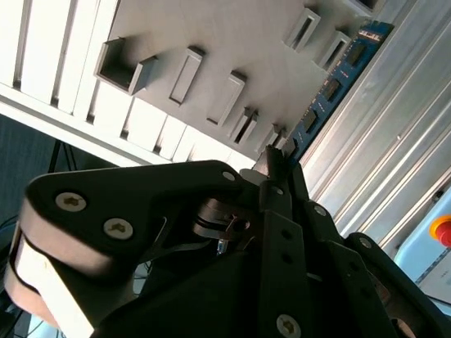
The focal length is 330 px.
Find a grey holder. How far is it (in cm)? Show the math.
Pixel: (112, 71)
Edges: (100, 53), (149, 77)
Size in pixels = √((149 - 100)² + (77 - 53)²) = 55 px
Real size ≈ 4.8 cm
Distance from the camera = focal length × real size / size in pixels = 330 × 4.8 / 55 = 28.8 cm
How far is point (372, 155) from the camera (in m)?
0.375
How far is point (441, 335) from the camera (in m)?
0.091
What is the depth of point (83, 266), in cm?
7.2
